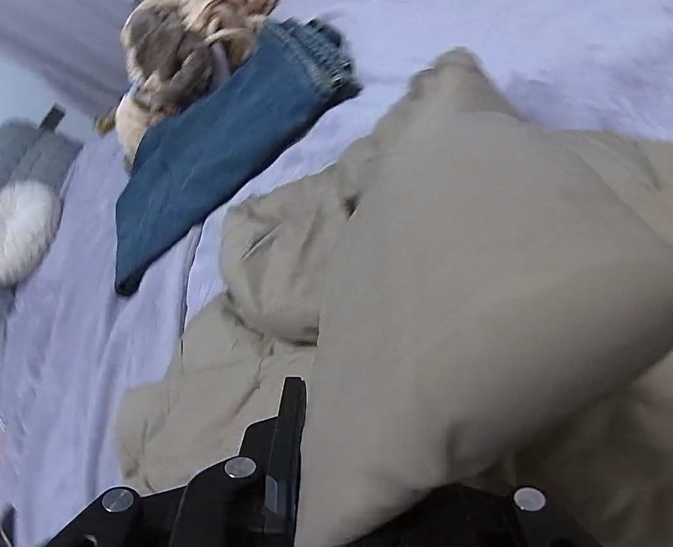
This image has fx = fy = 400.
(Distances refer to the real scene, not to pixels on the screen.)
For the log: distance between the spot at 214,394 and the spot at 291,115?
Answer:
about 298mm
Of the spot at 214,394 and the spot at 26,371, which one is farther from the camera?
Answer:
the spot at 26,371
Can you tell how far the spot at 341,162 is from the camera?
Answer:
about 262mm
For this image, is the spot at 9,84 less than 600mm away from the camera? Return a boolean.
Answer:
false
